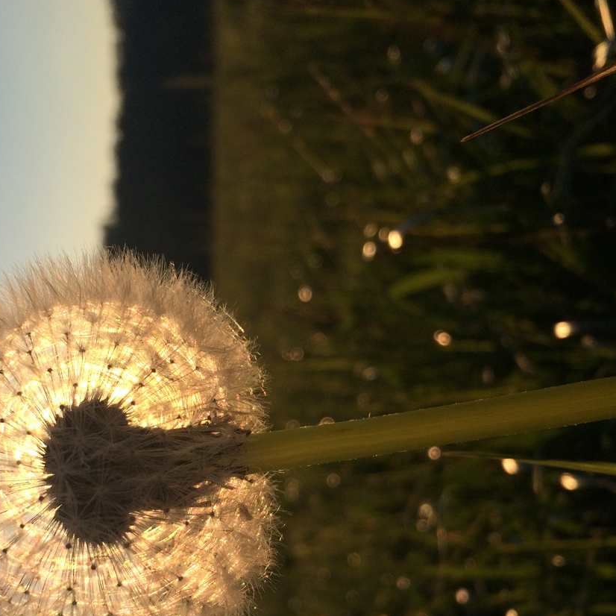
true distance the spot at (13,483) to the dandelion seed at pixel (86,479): 0.01m.
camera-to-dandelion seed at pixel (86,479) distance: 0.08m.
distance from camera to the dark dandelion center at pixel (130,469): 0.08m.
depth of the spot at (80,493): 0.08m.
